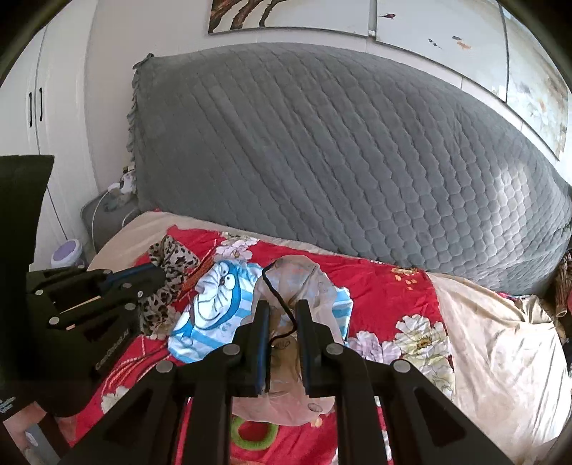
Question: The pale sheer garment at (304, 282) or the leopard-print cloth at (168, 282): which one is nearer the camera?
Answer: the pale sheer garment

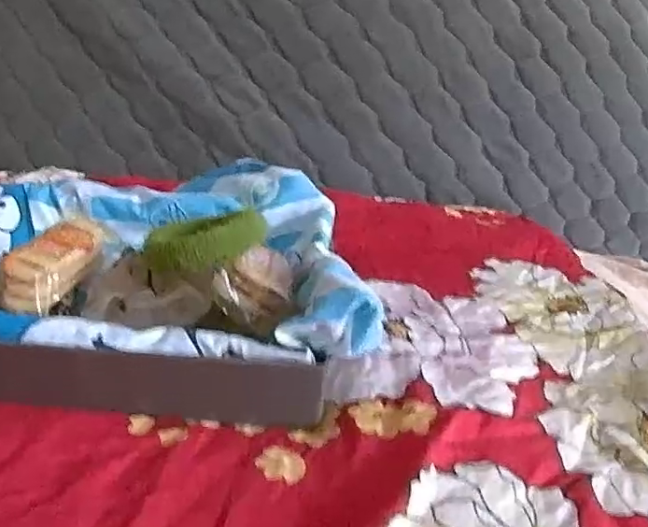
Question: The spot at pixel (77, 26) or the spot at pixel (599, 496): which one is nearer the camera?
Answer: the spot at pixel (599, 496)

